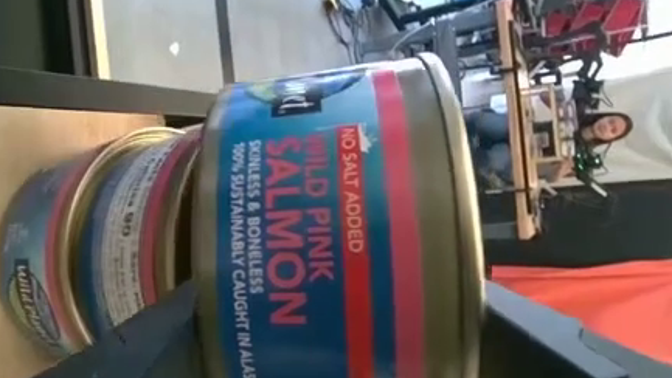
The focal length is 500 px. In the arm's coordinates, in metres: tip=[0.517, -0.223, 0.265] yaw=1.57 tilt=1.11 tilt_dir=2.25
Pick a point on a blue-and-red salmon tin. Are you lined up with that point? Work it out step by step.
Blue-and-red salmon tin: at (326, 262)
Going straight down, the gripper lands at: (23, 296)
Offset right in the picture ≈ -0.029 m (measured in the arm's xy plane; from this camera angle, the point appears right of the landing spot)
Offset up in the picture ≈ 0.001 m
Picture right, in the arm's axes = (cos(yaw), sin(yaw)) = (cos(1.57), sin(1.57)) = (0.001, 1.000)
Picture up, in the arm's axes = (-sin(yaw), cos(yaw)) = (-1.000, 0.001)
Move = offset right * picture right + offset up * picture up = -0.029 * (0.001, 1.000) + 0.001 * (-1.000, 0.001) = (-0.001, -0.029) m
Target = tip + move = (0.517, -0.223) + (-0.001, -0.029) = (0.516, -0.252) m
Length of the move = sqrt((-0.001)^2 + (-0.029)^2) = 0.029 m
Lined up (within 0.02 m)? 0.029 >= 0.02, so no
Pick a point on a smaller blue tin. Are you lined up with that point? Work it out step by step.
Smaller blue tin: at (79, 256)
Going straight down, the gripper lands at: (23, 296)
Offset right in the picture ≈ -0.015 m (measured in the arm's xy plane; from this camera angle, the point appears right of the landing spot)
Offset up in the picture ≈ 0.009 m
Picture right, in the arm's axes = (cos(yaw), sin(yaw)) = (cos(1.57), sin(1.57)) = (0.001, 1.000)
Picture up, in the arm's axes = (-sin(yaw), cos(yaw)) = (-1.000, 0.001)
Move = offset right * picture right + offset up * picture up = -0.015 * (0.001, 1.000) + 0.009 * (-1.000, 0.001) = (-0.009, -0.015) m
Target = tip + move = (0.517, -0.223) + (-0.009, -0.015) = (0.508, -0.238) m
Length of the move = sqrt((-0.009)^2 + (-0.015)^2) = 0.017 m
Lined up (within 0.02 m)? 0.017 < 0.02, so yes
